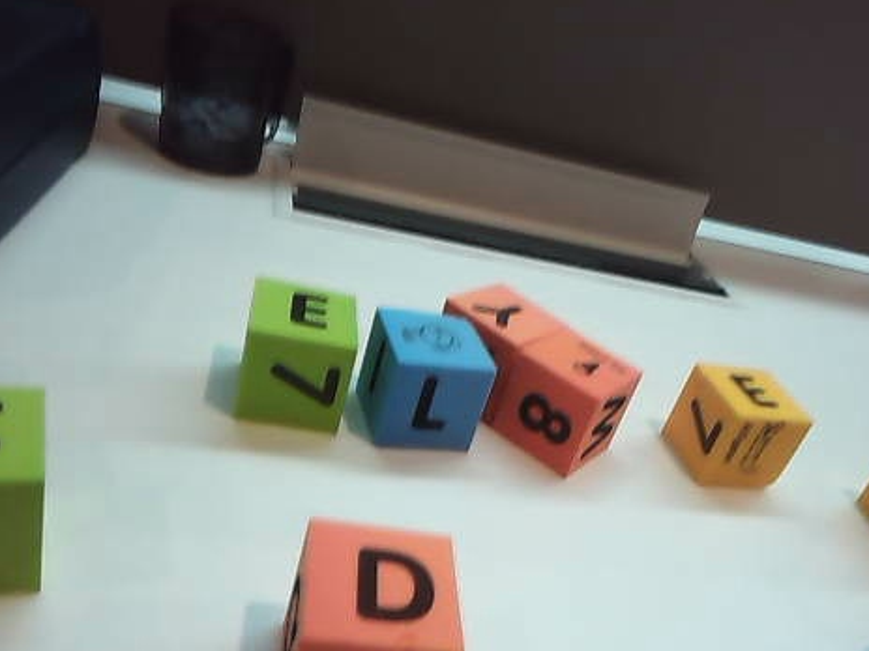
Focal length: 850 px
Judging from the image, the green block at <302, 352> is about 2.7 inches long.
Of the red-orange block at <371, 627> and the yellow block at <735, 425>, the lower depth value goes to the red-orange block.
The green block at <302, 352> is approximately 1.9 inches in width.
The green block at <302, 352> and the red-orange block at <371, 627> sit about 6.4 inches from each other.
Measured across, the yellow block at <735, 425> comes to 2.7 inches.
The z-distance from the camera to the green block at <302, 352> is 15.1 inches.
